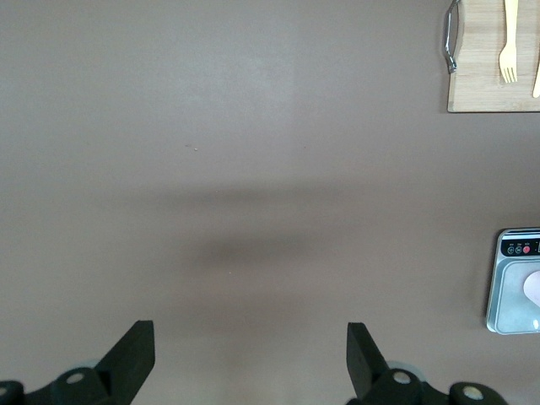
Prompt: i need the depth for the spot at pixel (x=62, y=138)
Round it.
Response: 0.50 meters.

Prompt: Is the spot at pixel (x=478, y=87) nearer to the camera than the spot at pixel (x=526, y=348), or the other way round?
Response: The spot at pixel (x=478, y=87).

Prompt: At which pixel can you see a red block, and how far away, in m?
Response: No red block in view.

Prompt: Depth of the scale from the viewer? Round it.
Response: 0.57 meters.

